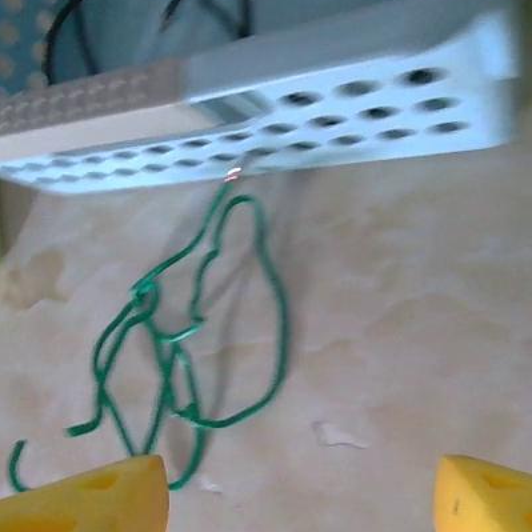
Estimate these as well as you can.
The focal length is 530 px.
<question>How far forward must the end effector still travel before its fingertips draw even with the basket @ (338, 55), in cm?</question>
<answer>roughly 2.9 cm</answer>
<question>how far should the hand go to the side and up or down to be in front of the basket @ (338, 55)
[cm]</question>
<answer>0.6 cm to the right / 6.9 cm up</answer>
